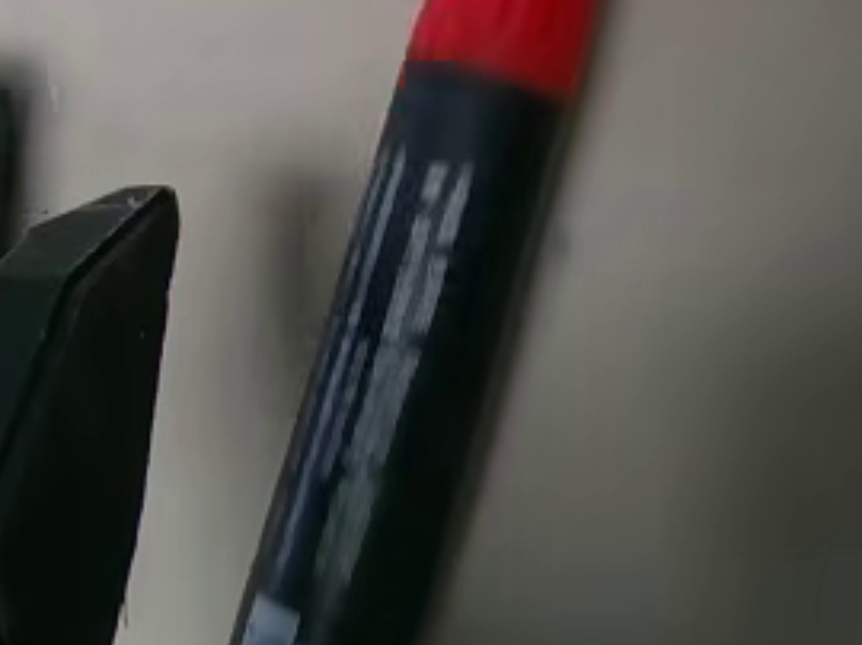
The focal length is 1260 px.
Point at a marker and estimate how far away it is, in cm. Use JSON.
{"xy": [467, 196], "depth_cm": 13.1}
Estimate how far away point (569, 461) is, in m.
0.133
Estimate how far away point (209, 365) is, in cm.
14.2
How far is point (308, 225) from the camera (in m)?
0.143
